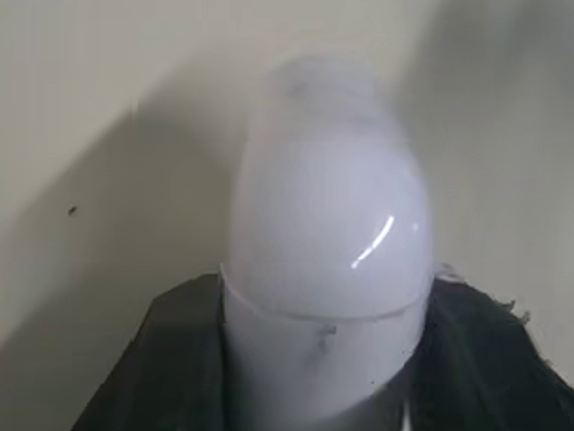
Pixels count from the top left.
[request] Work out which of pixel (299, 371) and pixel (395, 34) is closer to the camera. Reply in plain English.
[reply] pixel (299, 371)
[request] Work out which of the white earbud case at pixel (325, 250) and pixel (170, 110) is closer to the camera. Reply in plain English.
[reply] the white earbud case at pixel (325, 250)
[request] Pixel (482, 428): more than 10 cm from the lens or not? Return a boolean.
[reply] False
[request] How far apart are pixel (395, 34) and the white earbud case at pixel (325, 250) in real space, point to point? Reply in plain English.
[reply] 13.1 cm
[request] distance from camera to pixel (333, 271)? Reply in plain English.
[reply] Roughly 6.8 cm.
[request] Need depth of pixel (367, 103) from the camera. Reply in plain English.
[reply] About 8.0 cm.
